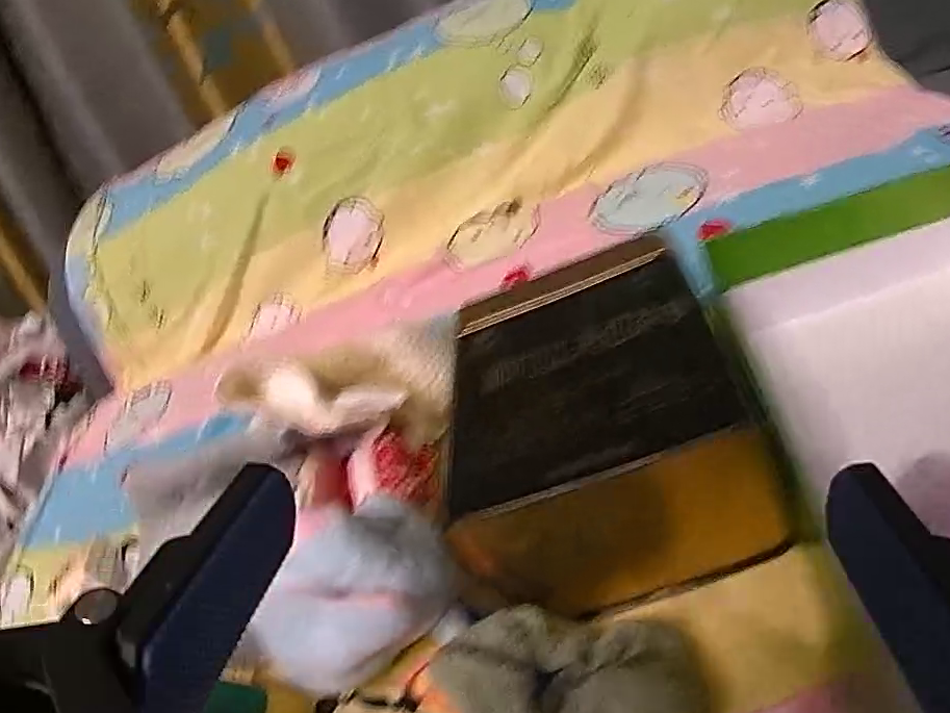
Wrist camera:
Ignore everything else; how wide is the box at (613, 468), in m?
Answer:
0.11m.
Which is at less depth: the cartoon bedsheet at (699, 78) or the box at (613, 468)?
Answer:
The box.
